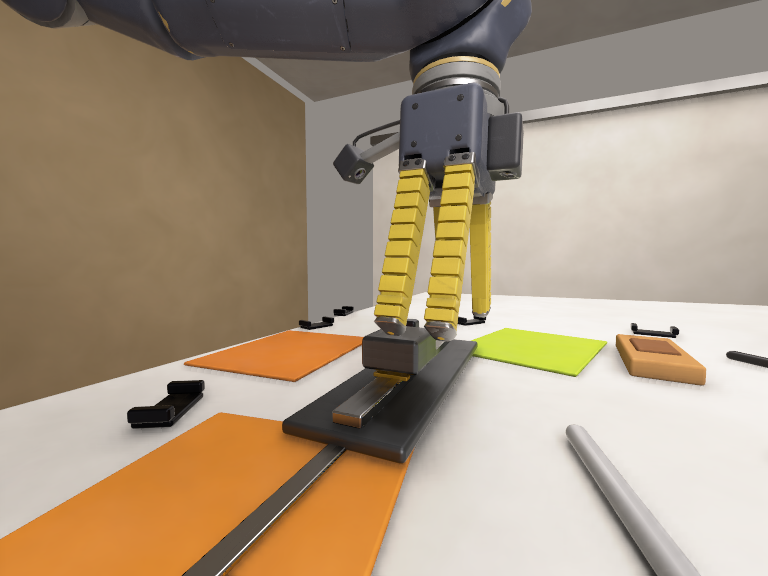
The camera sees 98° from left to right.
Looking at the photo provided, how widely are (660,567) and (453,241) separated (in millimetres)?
151

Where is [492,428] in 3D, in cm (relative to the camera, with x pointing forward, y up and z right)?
(21.9, -9.2, 7.1)

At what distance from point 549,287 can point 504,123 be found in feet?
5.98

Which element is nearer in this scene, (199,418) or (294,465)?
(294,465)

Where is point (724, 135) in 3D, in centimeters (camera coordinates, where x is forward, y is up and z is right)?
(150.9, 68.9, 153.9)

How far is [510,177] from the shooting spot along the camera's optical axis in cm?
23.8

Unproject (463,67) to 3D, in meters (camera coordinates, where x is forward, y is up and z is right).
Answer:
(0.216, 0.143, 0.052)

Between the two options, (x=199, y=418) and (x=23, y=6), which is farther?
(x=23, y=6)

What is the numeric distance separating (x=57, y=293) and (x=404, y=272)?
2.12 metres

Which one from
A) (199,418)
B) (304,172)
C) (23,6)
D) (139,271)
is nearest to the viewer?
(199,418)

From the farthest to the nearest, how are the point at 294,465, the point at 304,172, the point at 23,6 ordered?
1. the point at 304,172
2. the point at 23,6
3. the point at 294,465

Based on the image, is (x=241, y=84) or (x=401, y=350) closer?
(x=401, y=350)

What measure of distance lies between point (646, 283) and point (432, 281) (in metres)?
1.96

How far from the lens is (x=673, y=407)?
25.2cm

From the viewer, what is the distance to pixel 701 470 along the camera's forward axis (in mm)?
176

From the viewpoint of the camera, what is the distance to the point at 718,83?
4.843ft

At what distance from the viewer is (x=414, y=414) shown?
21.0 cm

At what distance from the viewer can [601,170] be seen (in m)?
1.70

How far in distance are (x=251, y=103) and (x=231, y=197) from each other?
806 millimetres

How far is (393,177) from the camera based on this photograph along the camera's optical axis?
2.16 meters

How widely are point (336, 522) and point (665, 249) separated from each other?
80.83 inches

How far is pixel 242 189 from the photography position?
8.538ft

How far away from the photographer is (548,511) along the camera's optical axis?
0.15 metres
